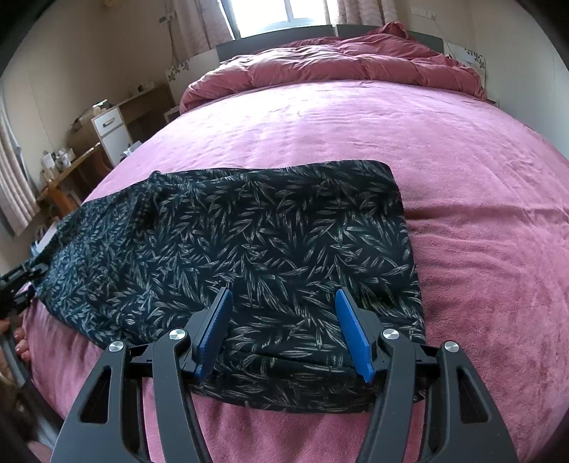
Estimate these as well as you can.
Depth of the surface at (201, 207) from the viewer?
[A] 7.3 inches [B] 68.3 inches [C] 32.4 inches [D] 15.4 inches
A
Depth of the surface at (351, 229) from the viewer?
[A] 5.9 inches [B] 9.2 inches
A
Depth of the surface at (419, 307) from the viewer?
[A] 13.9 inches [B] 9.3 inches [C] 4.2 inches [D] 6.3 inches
C
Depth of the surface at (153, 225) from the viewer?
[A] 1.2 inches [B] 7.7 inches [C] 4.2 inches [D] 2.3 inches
B
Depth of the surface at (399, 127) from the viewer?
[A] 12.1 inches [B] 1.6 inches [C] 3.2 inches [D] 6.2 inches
A
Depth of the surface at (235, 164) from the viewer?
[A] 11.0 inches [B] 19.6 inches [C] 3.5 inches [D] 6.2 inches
A
